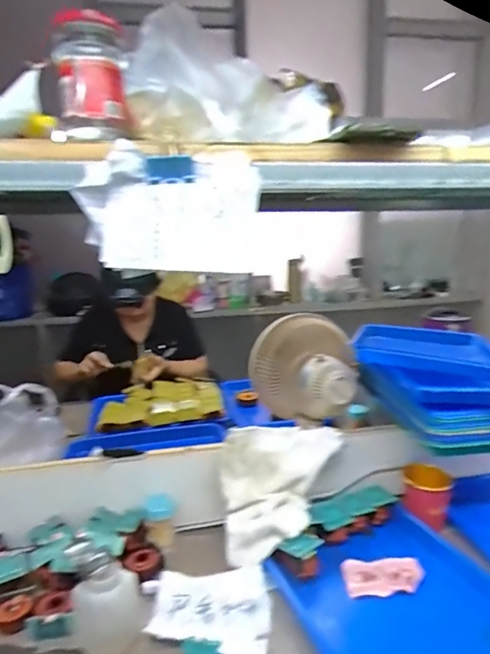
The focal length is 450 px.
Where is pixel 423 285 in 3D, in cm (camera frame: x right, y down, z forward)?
(102.3, -23.6, 255.7)

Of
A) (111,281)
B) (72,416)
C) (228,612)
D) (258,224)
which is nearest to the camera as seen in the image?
(228,612)

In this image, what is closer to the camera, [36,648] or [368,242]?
[36,648]

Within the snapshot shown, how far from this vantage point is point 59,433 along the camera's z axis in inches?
33.22

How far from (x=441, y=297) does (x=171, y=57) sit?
230.4cm

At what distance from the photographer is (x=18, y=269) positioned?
76.78 inches

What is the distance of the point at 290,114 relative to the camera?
1.573 feet

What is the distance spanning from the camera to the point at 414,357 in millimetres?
707

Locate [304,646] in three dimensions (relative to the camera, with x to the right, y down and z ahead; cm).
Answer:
(6.8, 36.6, 51.5)

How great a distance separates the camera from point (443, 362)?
703 mm

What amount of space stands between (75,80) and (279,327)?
55.2cm

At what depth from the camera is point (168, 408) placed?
110.2 cm

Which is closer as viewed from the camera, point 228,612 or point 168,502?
point 228,612

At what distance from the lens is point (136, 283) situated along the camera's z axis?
136.6 cm

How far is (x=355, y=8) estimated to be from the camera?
2249 millimetres

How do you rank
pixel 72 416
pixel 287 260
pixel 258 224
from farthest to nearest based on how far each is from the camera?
pixel 287 260
pixel 258 224
pixel 72 416

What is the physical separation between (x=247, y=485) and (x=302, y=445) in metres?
0.104

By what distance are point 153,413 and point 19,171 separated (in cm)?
76.7

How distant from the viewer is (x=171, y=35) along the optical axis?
450 millimetres

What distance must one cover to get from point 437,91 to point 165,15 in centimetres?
241.3

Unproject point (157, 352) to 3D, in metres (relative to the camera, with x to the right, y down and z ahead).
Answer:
(-0.295, 0.086, 1.509)

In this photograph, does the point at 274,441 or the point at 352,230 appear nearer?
the point at 274,441

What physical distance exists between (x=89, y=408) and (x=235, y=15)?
6.595 ft
